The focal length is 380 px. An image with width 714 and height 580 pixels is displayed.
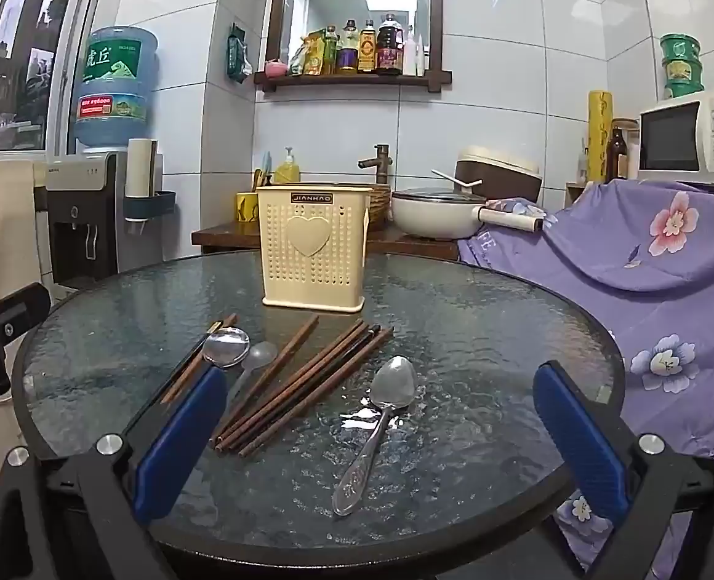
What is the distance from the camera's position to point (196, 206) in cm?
113.3

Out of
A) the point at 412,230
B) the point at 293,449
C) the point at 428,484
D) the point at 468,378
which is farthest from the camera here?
the point at 412,230

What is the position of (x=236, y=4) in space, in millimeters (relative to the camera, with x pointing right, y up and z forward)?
(-467, 1033, 1051)

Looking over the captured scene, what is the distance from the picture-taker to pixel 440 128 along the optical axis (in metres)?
1.334

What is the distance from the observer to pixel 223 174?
1249mm

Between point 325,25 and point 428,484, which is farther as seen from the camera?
point 325,25

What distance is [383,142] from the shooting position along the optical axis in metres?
1.381

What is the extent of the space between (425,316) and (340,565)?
0.371m

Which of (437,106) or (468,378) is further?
(437,106)

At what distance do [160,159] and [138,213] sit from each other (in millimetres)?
273

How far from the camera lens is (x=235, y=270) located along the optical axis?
26.81 inches

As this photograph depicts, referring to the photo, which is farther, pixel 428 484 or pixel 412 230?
pixel 412 230

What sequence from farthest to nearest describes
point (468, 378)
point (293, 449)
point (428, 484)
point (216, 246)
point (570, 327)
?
point (216, 246), point (570, 327), point (468, 378), point (293, 449), point (428, 484)

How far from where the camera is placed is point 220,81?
3.599 ft

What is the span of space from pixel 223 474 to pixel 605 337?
1.432 feet

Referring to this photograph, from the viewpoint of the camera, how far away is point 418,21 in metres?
1.222

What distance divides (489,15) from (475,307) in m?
1.342

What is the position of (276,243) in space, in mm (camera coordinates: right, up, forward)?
(-104, 58, 478)

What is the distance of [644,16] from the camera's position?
77.1cm

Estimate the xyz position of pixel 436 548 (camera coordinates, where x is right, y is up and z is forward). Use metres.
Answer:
(0.037, -0.131, 0.154)

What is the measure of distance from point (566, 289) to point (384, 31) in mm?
1096

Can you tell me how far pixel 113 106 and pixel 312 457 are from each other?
3.752 ft

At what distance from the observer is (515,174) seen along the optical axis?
1117 millimetres
